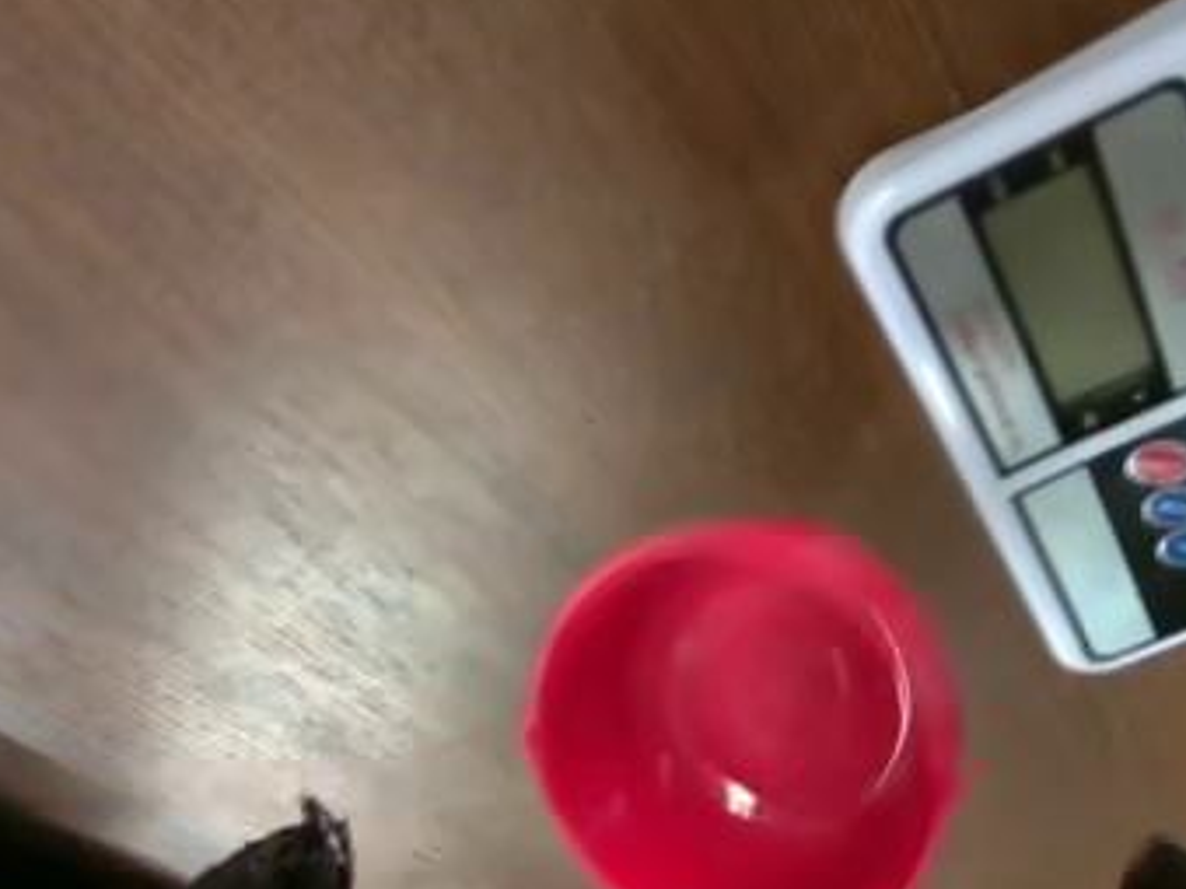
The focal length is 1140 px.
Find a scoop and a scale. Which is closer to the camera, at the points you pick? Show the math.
Scoop: at (743, 705), depth ≈ 15.9 cm
Scale: at (1163, 250), depth ≈ 20.7 cm
Depths: 15.9 < 20.7
Closer: scoop
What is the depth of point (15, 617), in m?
0.222
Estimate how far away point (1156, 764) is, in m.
0.346
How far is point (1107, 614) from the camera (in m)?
0.272
